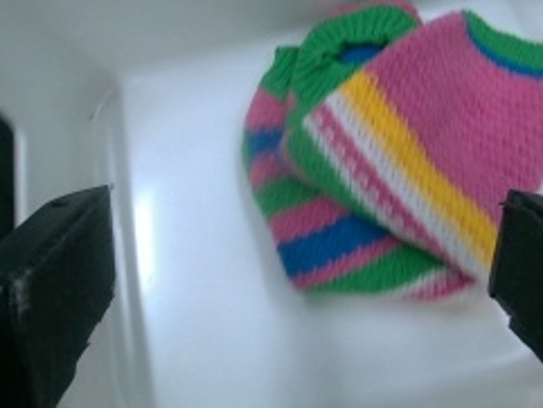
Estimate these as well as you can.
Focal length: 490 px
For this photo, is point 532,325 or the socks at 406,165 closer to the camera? Point 532,325
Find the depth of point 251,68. 0.253 m
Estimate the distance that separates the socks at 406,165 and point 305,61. 0.072 m
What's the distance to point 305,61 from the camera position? 0.221 m
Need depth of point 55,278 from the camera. 0.072 m
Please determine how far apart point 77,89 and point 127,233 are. 0.076 m
